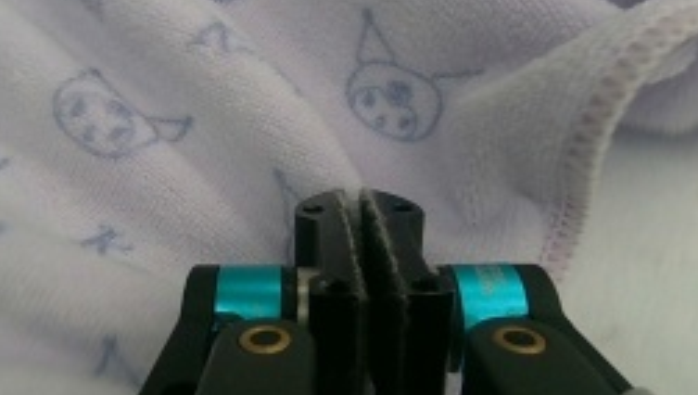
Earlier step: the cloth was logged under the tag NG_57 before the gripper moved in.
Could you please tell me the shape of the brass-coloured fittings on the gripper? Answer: Round, like rings
Depth to the stitched hem seen at (x=593, y=126), please. Answer: about 9.0 cm
Give the 3D distance separating the surface at (x=607, y=109) and the surface at (x=118, y=123). Answer: about 8.3 cm
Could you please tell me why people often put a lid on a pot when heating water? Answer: A lid keeps the heat in, so the water boils sooner.
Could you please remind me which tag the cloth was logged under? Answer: NG_57
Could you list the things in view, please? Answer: A gripper, a printed pale cloth with a stitched edge, and a white surface.
distance the stitched hem seen at (x=593, y=126) and the surface at (x=215, y=59) Answer: about 6.4 cm
how far is the surface at (x=343, y=154) from the surface at (x=654, y=43) in real life Answer: about 5.1 cm
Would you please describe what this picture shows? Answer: A black gripper with bright teal parts is positioned in front of a pale, soft cloth printed with simple blue drawings and letters.
